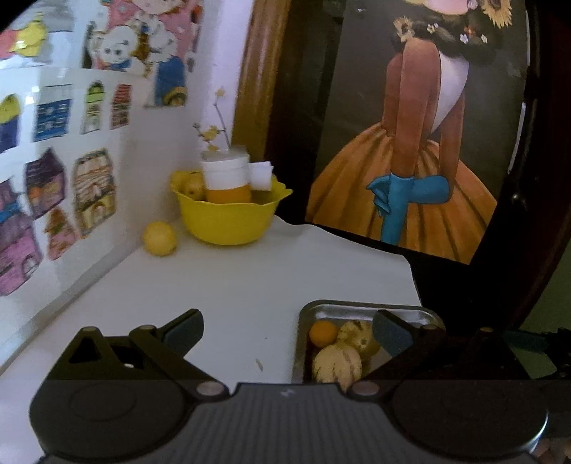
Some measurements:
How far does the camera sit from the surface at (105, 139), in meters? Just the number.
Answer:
0.264
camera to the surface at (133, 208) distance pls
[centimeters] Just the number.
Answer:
36.6
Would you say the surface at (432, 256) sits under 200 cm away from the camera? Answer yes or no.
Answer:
Yes
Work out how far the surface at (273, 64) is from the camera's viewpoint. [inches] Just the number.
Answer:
17.4
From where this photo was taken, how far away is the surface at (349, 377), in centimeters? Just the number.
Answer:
22.2
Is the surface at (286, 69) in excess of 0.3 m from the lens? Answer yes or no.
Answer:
Yes
